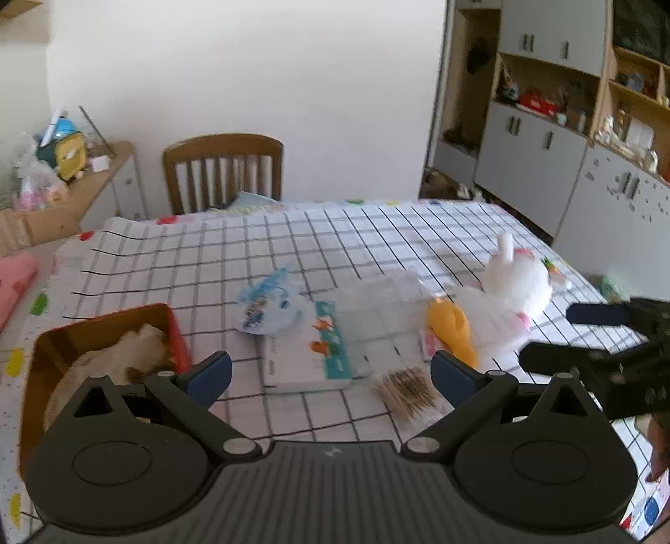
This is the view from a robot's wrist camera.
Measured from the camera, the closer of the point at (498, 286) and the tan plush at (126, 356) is the tan plush at (126, 356).
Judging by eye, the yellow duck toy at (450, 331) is 338 millimeters from the camera.
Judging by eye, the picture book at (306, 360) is 300 millimeters from the camera.
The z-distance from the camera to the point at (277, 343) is 313 millimeters.
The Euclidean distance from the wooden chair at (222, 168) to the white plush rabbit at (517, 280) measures 1059 millimeters.
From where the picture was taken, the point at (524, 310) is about 356 millimeters away.
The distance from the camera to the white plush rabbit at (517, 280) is 356 millimeters.
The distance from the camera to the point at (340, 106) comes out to 1111 millimeters.
